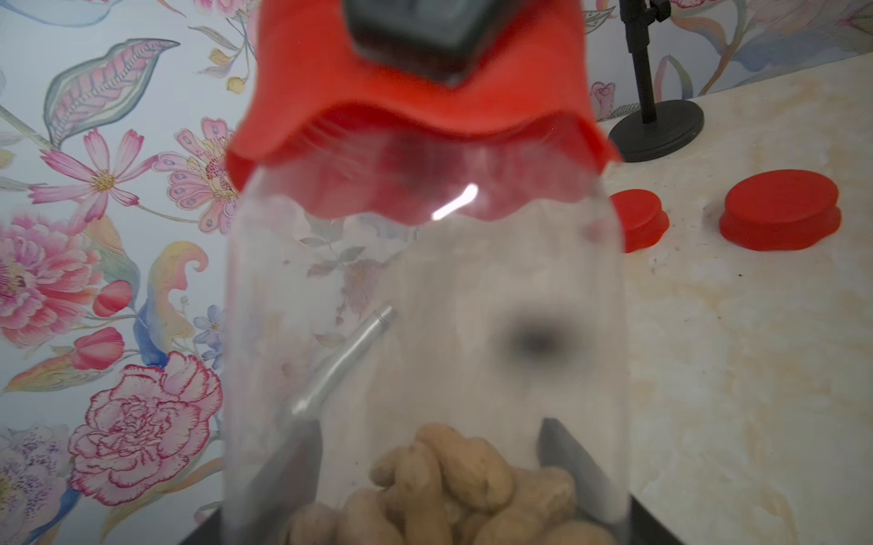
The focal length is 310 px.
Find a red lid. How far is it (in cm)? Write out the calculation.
Pixel: (780, 207)
Edges: (779, 170), (781, 250)
Span in pixels = √((781 - 779)² + (250 - 170)²) = 80 px
Actual span ≈ 7.0 cm
Depth = focal length · actual span / span in pixels = 310 · 7.0 / 80 = 27.1 cm
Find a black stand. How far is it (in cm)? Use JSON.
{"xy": [662, 126], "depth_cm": 42.0}
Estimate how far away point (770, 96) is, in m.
0.376
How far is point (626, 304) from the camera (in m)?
0.304
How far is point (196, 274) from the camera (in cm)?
38.9
